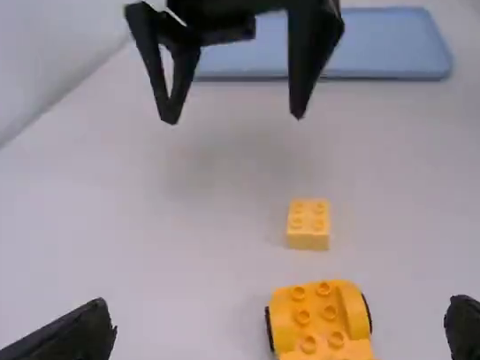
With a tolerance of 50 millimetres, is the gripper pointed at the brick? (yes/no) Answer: No
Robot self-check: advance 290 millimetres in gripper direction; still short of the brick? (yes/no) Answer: No
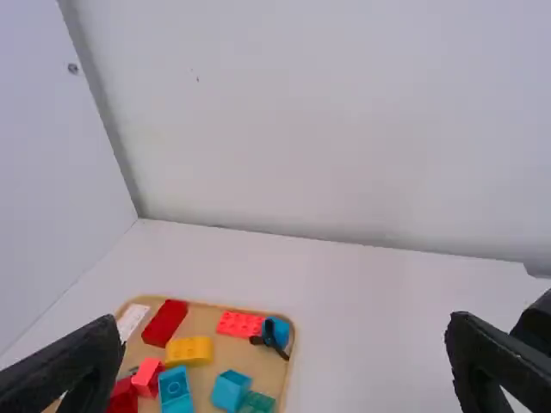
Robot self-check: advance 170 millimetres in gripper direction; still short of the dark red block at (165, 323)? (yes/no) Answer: Yes
